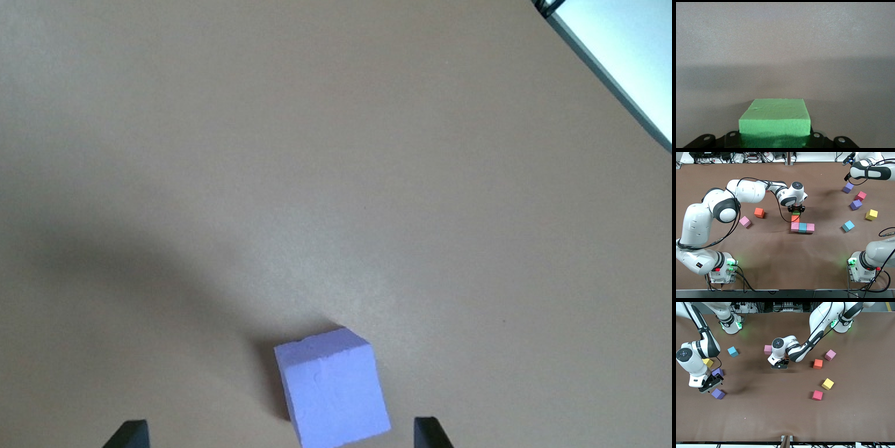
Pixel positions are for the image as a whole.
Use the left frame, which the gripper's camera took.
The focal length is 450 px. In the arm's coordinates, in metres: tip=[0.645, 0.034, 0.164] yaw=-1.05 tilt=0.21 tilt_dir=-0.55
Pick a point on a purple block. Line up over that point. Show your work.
Purple block: pixel (333, 390)
Going straight down, the gripper lands at: (253, 339)
Offset right in the image ≈ 0.047 m
Offset up in the image ≈ -0.025 m
Image right, in the arm's axes = (cos(yaw), sin(yaw)) = (cos(-1.05), sin(-1.05)) = (0.498, -0.867)
Image up, in the arm's axes = (-sin(yaw), cos(yaw)) = (0.867, 0.498)
Move = offset right · image right + offset up · image up = 0.047 · (0.498, -0.867) + (-0.025) · (0.867, 0.498) = (0.002, -0.053) m
Goal = tip + move = (0.645, 0.034) + (0.002, -0.053) = (0.647, -0.019) m
Length of the move = √(0.002² + (-0.053)²) = 0.053 m
Lined up already (within 0.02 m)? 0.053 ≥ 0.02, so no
